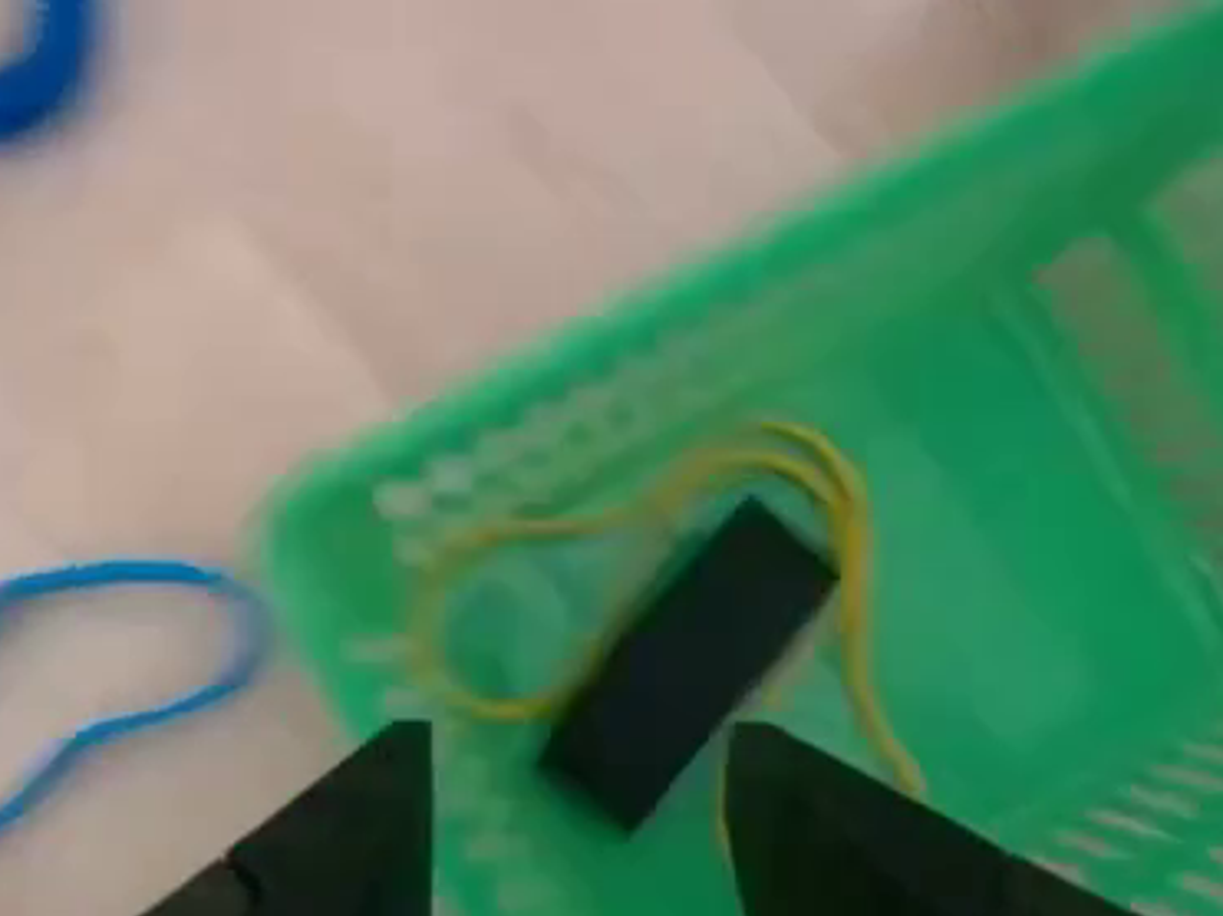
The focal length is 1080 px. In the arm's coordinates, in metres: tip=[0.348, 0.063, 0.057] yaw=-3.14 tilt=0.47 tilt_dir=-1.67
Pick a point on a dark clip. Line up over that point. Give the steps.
Dark clip: at (687, 657)
Where the gripper would land: (535, 747)
Offset right in the picture ≈ 0.024 m
Offset up in the picture ≈ 0.015 m
Picture right, in the arm's axes = (cos(yaw), sin(yaw)) = (cos(-3.14), sin(-3.14)) = (-1.000, -0.002)
Picture up, in the arm's axes = (-sin(yaw), cos(yaw)) = (0.002, -1.000)
Move = offset right × picture right + offset up × picture up = 0.024 × (-1.000, -0.002) + 0.015 × (0.002, -1.000) = (-0.024, -0.015) m
New position = tip + move = (0.348, 0.063) + (-0.024, -0.015) = (0.324, 0.048) m
Distance to move = √((-0.024)² + (-0.015)²) = 0.028 m
Lined up to begin with (within 0.02 m)? 0.028 ≥ 0.02, so no
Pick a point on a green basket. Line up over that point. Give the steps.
Green basket: at (1158, 429)
Where the gripper would land: (535, 747)
Offset right in the picture ≈ 0.107 m
Offset up in the picture ≈ 0.055 m
Picture right, in the arm's axes = (cos(yaw), sin(yaw)) = (cos(-3.14), sin(-3.14)) = (-1.000, -0.002)
Picture up, in the arm's axes = (-sin(yaw), cos(yaw)) = (0.002, -1.000)
Move = offset right × picture right + offset up × picture up = 0.107 × (-1.000, -0.002) + 0.055 × (0.002, -1.000) = (-0.107, -0.055) m
New position = tip + move = (0.348, 0.063) + (-0.107, -0.055) = (0.241, 0.008) m
Distance to move = √((-0.107)² + (-0.055)²) = 0.120 m
Lined up to begin with (within 0.02 m)? 0.120 ≥ 0.02, so no
